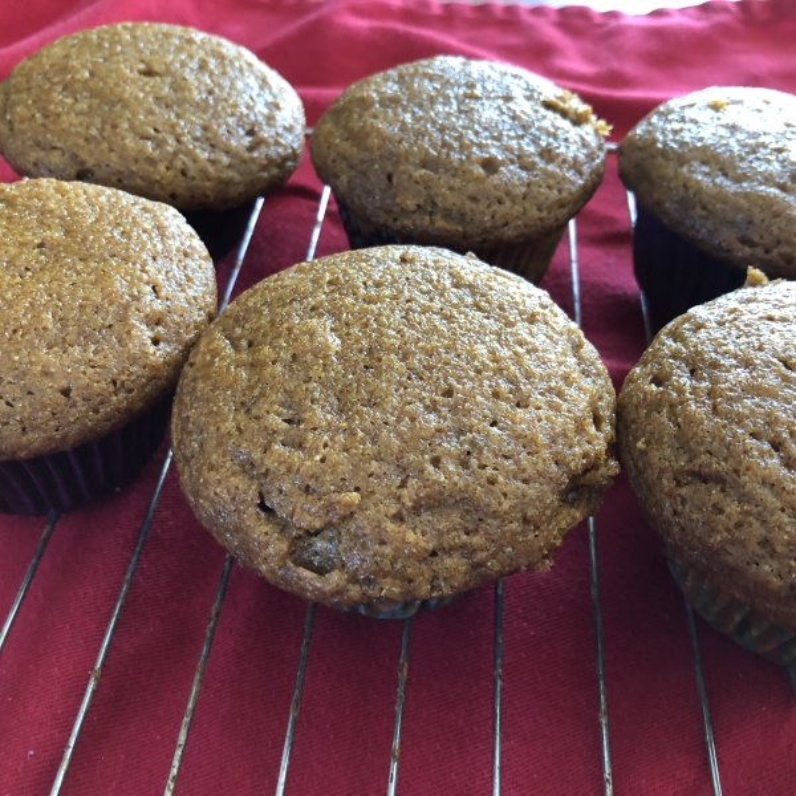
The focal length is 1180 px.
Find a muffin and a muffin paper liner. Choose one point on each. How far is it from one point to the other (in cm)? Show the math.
Muffin: pixel (392, 429), depth ≈ 21.7 cm
Muffin paper liner: pixel (491, 255), depth ≈ 28.1 cm
Offset across the image ≈ 4.6 cm
Depth offset = 28.1 - 21.7 = 6.4 cm
Total distance = sqrt(offset across the image^2 + depth offset^2) = sqrt(4.6^2 + 6.4^2) = 7.9 cm
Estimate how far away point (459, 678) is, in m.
0.238
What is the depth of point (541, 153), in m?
0.275
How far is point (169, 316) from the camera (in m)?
0.242
